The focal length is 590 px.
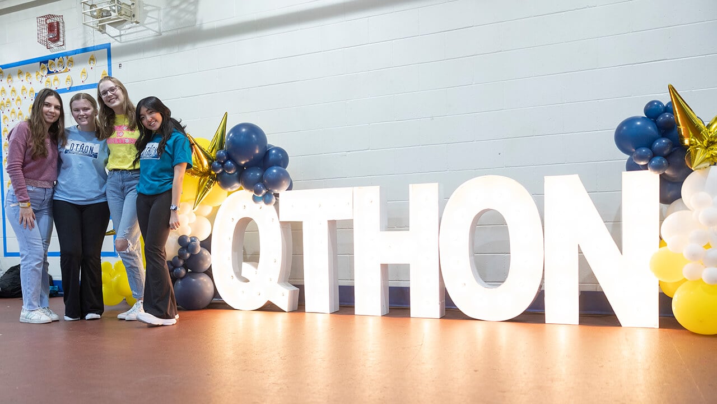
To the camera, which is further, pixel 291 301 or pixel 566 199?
pixel 291 301

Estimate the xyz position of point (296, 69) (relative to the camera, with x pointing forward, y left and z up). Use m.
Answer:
(3.98, 0.42, 0.89)

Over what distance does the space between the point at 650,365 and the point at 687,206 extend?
99cm

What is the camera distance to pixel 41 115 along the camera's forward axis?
3.23 meters

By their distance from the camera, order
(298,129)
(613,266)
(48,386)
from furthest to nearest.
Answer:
1. (298,129)
2. (613,266)
3. (48,386)

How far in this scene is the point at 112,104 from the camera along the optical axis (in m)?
3.19

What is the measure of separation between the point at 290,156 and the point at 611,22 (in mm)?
2103

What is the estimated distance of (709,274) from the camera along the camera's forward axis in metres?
2.41

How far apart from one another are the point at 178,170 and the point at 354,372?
154cm

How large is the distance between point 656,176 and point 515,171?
0.82 metres

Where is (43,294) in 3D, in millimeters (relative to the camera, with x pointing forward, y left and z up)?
(3359, 1796, -528)

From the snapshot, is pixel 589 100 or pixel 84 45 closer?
pixel 589 100

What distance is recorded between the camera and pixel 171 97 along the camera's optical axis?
4.37 meters

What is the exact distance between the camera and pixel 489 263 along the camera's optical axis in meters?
3.47

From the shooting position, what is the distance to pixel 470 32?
351cm

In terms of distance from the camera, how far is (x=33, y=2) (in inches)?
191

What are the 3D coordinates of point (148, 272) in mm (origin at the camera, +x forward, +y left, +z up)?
(2973, 1061, -357)

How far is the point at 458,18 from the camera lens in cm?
354

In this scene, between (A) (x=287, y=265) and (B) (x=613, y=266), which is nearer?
(B) (x=613, y=266)

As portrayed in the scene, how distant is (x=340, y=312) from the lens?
3426 mm

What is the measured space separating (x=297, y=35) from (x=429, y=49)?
0.94m

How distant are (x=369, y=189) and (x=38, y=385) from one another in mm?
1886

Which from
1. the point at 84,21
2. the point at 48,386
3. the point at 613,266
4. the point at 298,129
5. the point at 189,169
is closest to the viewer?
the point at 48,386
